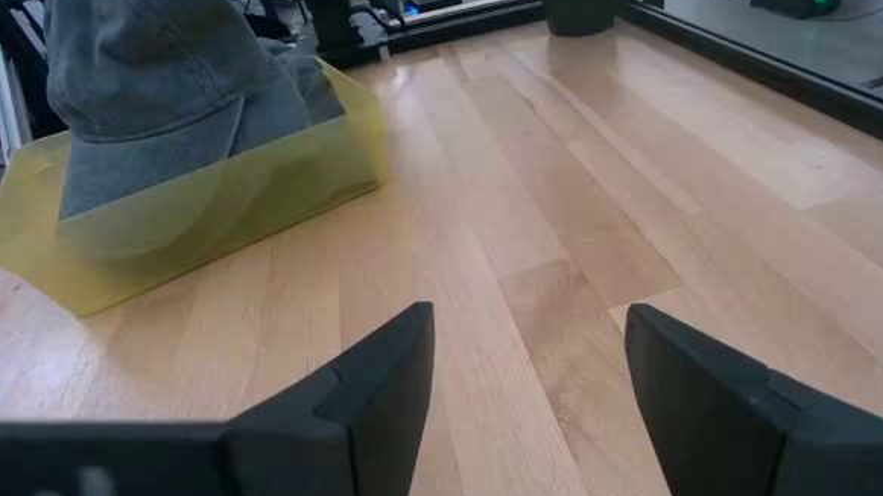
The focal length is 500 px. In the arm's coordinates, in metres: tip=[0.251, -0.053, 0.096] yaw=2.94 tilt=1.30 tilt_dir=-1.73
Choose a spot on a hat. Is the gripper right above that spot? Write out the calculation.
Hat: at (172, 95)
Going straight down, the gripper lands: below the picture
Gap right in the picture ~ -0.223 m
Gap up in the picture ~ 0.248 m
Picture right, in the arm's axes = (cos(yaw), sin(yaw)) = (cos(2.94), sin(2.94)) = (-0.980, 0.200)
Picture up, in the arm's axes = (-sin(yaw), cos(yaw)) = (-0.200, -0.980)
Move = gap right * picture right + gap up * picture up = -0.223 * (-0.980, 0.200) + 0.248 * (-0.200, -0.980) = (0.169, -0.288) m
Target = tip + move = (0.251, -0.053) + (0.169, -0.288) = (0.420, -0.341) m
Length of the move = sqrt(0.169**2 + (-0.288)**2) = 0.334 m
Lined up (within 0.02 m)? 0.334 >= 0.02, so no
